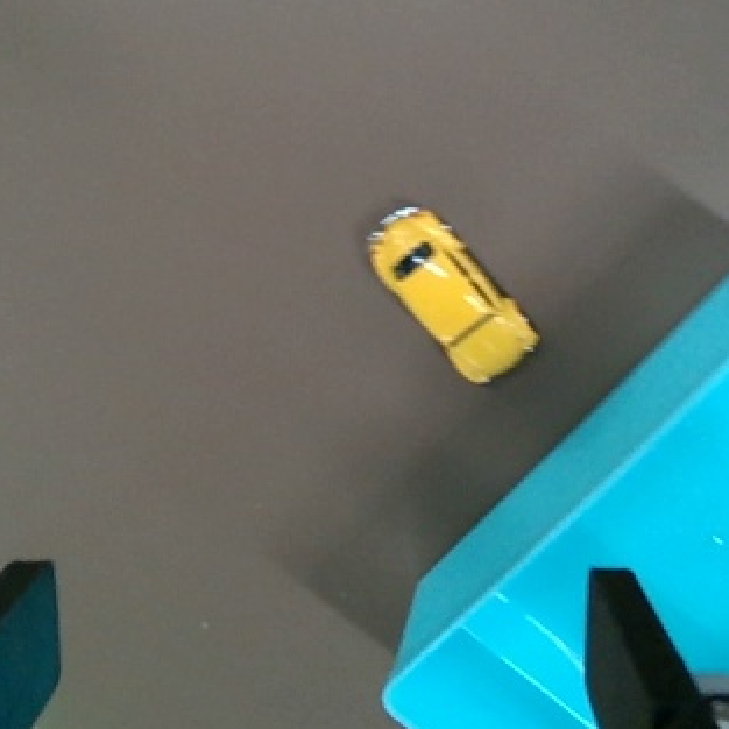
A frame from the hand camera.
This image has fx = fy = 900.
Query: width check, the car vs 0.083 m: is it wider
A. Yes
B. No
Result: B
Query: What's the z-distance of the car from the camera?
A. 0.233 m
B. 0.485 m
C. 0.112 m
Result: B
